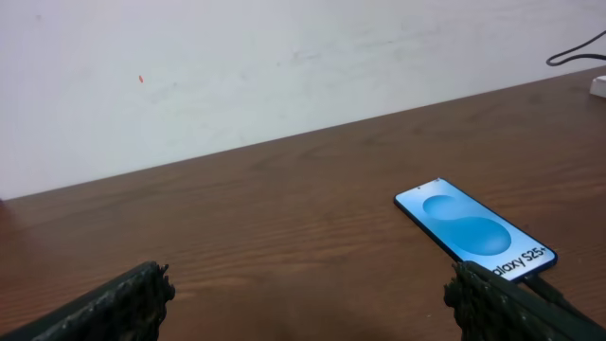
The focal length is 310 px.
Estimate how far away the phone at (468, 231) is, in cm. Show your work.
True span ≈ 15.0 cm
Edge pixels: (407, 191), (530, 272)
Span in pixels = √((530 - 407)² + (272 - 191)²) = 147 px
Distance from the camera = focal length · true span / span in pixels = 310 · 15.0 / 147 = 31.6 cm
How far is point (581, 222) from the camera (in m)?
0.305
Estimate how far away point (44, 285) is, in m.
0.365
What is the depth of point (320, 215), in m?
0.388
